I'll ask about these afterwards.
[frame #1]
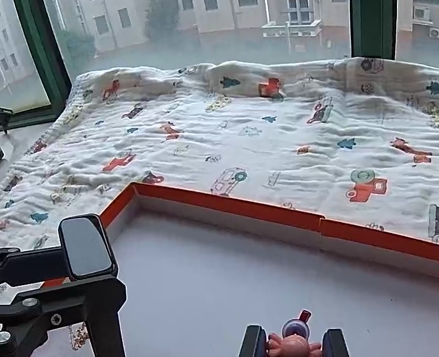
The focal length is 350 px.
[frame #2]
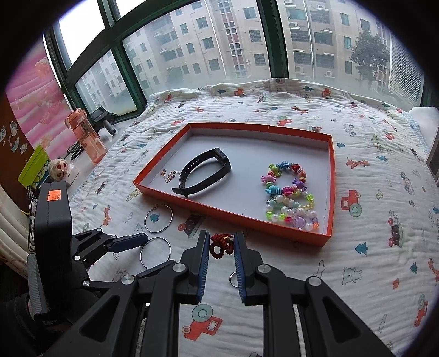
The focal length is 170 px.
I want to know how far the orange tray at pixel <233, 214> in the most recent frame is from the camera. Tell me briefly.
18.2 centimetres or so.

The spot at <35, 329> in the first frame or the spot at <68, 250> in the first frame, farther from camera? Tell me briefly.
The farther one is the spot at <68, 250> in the first frame.

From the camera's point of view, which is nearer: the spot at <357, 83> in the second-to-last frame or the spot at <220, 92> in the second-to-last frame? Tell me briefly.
I'd say the spot at <357, 83> in the second-to-last frame.

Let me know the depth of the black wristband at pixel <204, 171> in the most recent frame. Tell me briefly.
Looks like 28.4 centimetres.

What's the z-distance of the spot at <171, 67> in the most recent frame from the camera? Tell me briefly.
Roughly 51.0 centimetres from the viewpoint.

